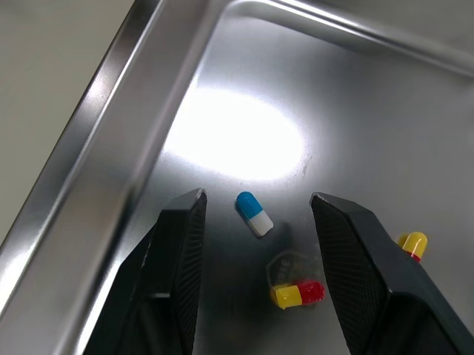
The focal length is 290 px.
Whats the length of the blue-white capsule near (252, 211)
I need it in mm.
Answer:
19 mm
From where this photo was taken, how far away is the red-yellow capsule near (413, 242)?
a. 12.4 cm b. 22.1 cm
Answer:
a
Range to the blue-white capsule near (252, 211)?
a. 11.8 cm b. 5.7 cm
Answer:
a
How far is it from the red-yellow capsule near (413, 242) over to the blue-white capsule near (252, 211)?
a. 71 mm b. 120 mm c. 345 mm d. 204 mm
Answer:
a
